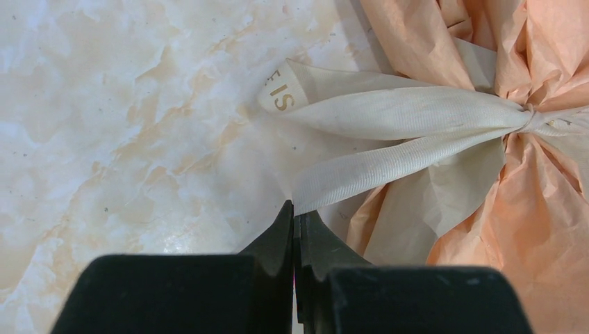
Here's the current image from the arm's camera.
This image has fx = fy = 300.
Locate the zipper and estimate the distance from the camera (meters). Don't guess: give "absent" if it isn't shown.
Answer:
absent
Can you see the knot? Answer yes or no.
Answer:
yes
